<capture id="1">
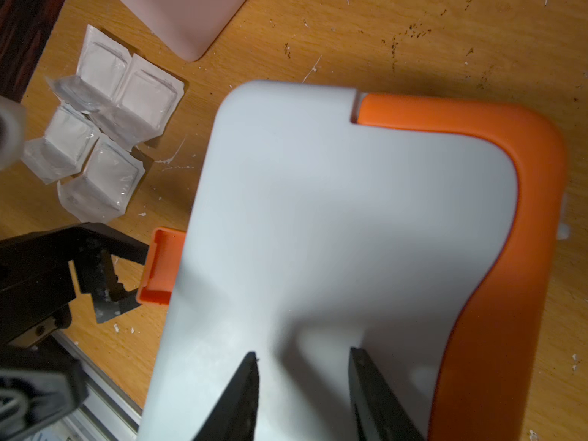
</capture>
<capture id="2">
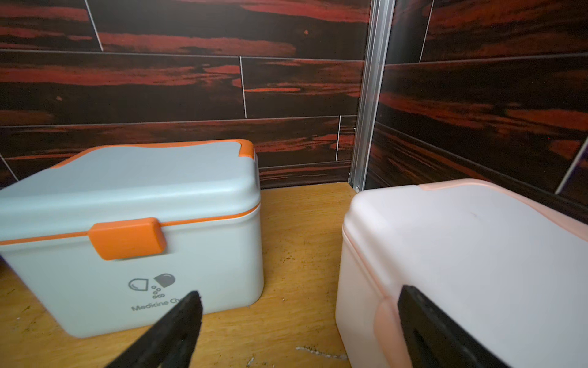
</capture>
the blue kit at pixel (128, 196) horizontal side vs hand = left
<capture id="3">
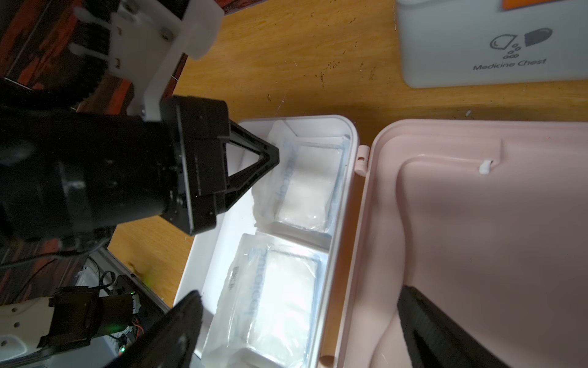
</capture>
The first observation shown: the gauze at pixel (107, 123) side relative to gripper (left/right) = left
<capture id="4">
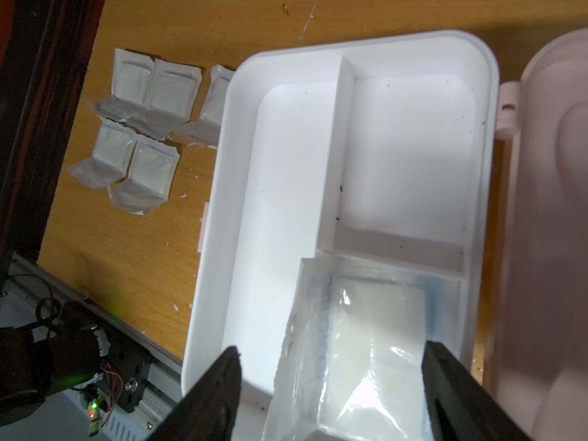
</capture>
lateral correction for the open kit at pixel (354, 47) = right
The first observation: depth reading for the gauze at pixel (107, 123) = 13.1 inches
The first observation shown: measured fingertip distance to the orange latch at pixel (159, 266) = 4.3 inches
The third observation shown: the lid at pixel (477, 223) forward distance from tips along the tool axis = 2.2 inches
